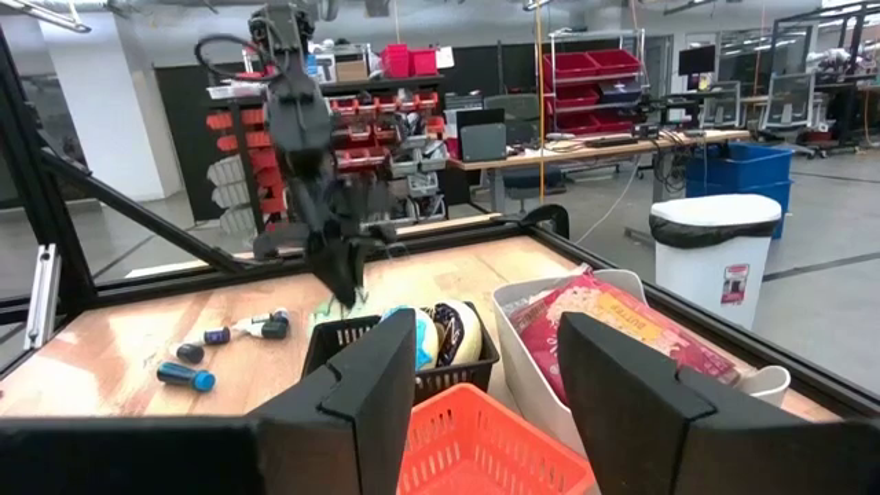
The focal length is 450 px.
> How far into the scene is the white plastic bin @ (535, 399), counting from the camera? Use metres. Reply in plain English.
0.286 m, roughly.
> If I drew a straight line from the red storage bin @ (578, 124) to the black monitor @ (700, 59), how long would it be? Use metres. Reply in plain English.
approx 1.280 m
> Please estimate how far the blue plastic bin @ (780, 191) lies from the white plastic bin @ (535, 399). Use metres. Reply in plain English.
approx 3.208 m
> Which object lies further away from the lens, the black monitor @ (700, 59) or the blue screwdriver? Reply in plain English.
The black monitor sits farther back.
